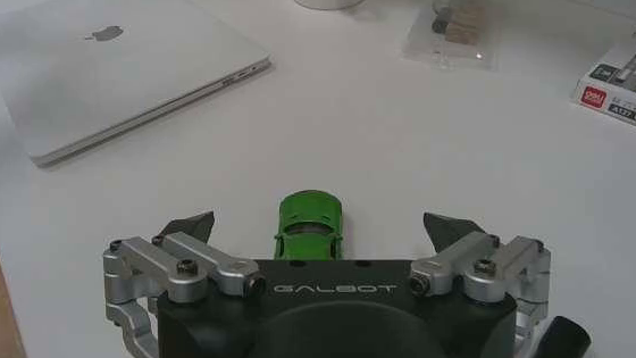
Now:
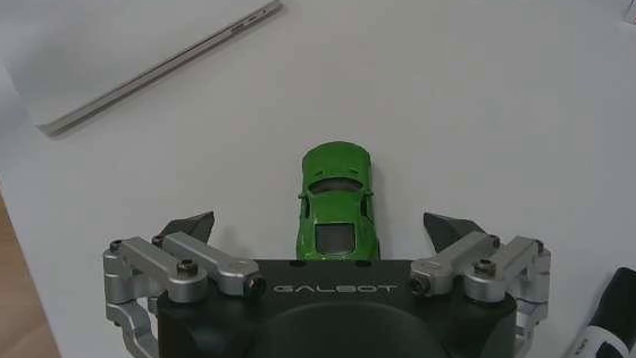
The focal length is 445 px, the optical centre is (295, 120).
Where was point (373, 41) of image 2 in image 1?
[351, 102]
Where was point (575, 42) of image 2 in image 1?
[529, 116]
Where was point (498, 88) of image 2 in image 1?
[460, 151]
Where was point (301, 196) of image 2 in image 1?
[277, 236]
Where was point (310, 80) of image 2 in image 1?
[292, 133]
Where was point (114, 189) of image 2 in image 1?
[100, 221]
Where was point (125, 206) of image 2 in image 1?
[110, 237]
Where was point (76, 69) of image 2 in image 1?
[73, 107]
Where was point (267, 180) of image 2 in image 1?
[246, 221]
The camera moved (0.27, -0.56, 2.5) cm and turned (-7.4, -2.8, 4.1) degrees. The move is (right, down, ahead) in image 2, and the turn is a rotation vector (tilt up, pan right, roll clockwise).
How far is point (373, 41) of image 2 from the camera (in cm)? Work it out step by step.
In image 1: (351, 102)
Lens distortion: small
Without the rotation = (351, 102) rotated by (7.4, 2.8, -4.1) degrees = (371, 39)
Shift in x = 371 - 373 = -2 px, too small to triangulate
Depth by eye ≈ 31.2 cm
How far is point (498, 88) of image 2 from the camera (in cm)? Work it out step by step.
In image 1: (460, 151)
Lens distortion: small
Without the rotation = (460, 151) rotated by (7.4, 2.8, -4.1) degrees = (485, 81)
Shift in x = 485 - 498 = -13 px
Pixels from centre = 485 - 295 = 190 px
Depth = (focal length × move right - pixels from centre × move ahead) / shift = (445 × 0.27 - 190 × 2.5) / (-13) = (120.15 - 475) / (-13) = -354.85 / (-13) = 27.3 cm
